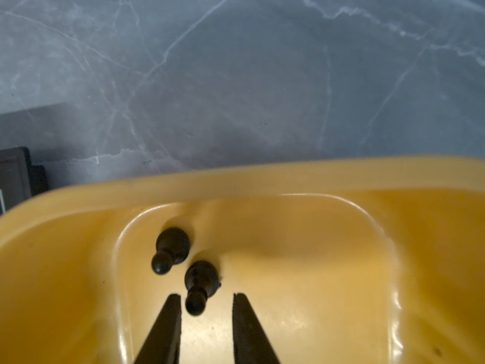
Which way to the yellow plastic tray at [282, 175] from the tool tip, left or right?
Right

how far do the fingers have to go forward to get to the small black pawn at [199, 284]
Approximately 1.2 centimetres

